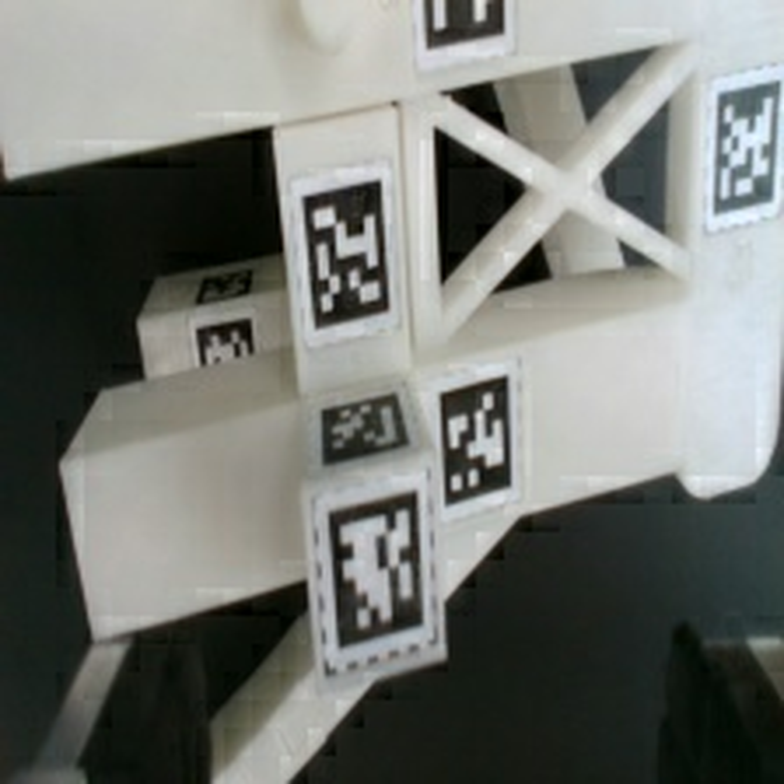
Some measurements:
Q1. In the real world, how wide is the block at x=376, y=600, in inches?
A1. In reality, the block at x=376, y=600 is 1.1 in wide.

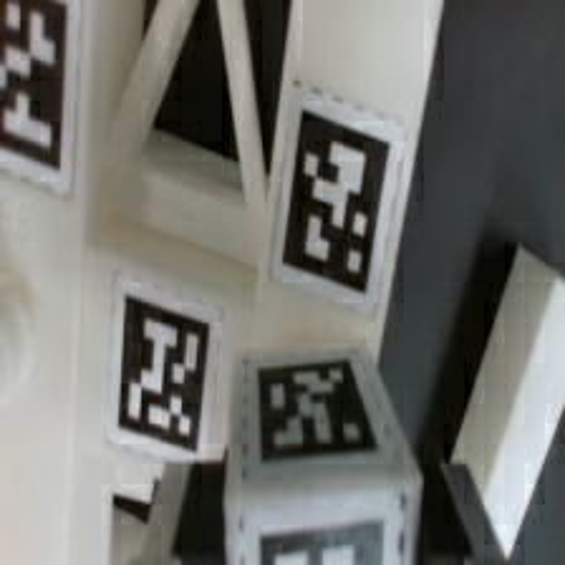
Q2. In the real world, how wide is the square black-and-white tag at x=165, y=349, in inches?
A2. In reality, the square black-and-white tag at x=165, y=349 is 1.0 in wide.

